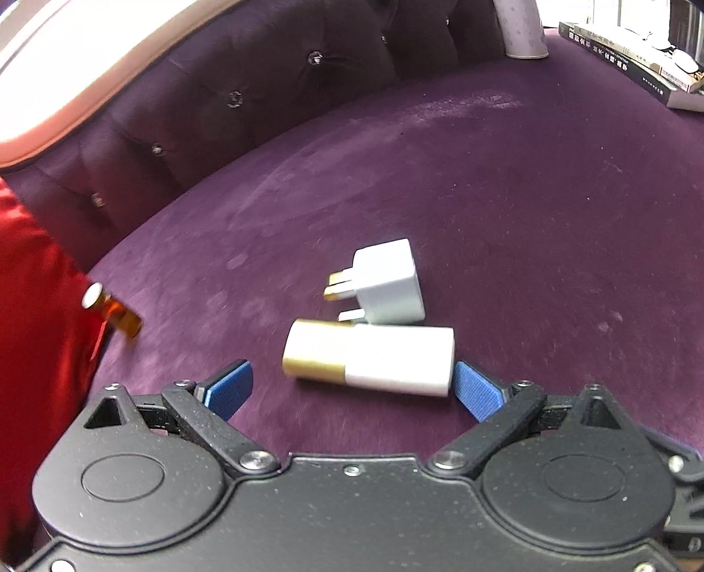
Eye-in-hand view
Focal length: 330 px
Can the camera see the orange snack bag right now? No
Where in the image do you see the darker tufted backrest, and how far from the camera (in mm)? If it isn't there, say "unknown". column 247, row 88, 286 mm
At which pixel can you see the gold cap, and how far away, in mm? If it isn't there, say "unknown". column 317, row 352, 155 mm
